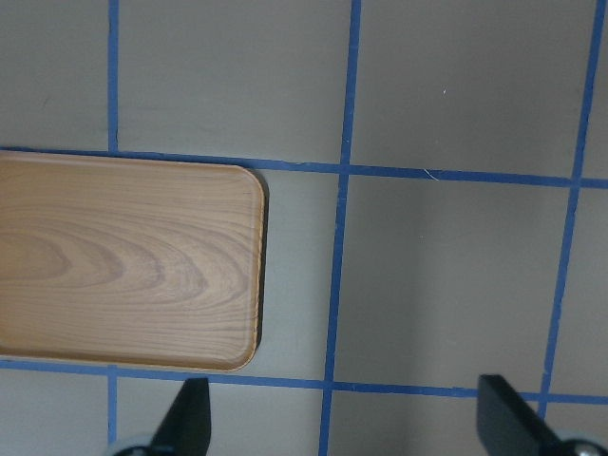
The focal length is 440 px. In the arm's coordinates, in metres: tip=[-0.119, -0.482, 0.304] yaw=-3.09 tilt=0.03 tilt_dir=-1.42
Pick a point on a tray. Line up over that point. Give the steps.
Tray: pixel (131, 256)
Spot straight below the gripper: (321, 256)
Error right in the image ≈ -0.207 m
Error up in the image ≈ 0.005 m
Image right, in the arm's axes = (cos(yaw), sin(yaw)) = (cos(-3.09), sin(-3.09)) = (-0.999, -0.052)
Image up, in the arm's axes = (-sin(yaw), cos(yaw)) = (0.052, -0.999)
Move = error right × image right + error up × image up = -0.207 × (-0.999, -0.052) + 0.005 × (0.052, -0.999) = (0.207, 0.006) m
Goal = tip + move = (-0.119, -0.482) + (0.207, 0.006) = (0.088, -0.476) m
Length of the move = √(0.207² + 0.006²) = 0.207 m
Lined up to begin with (within 0.02 m)? 0.207 ≥ 0.02, so no
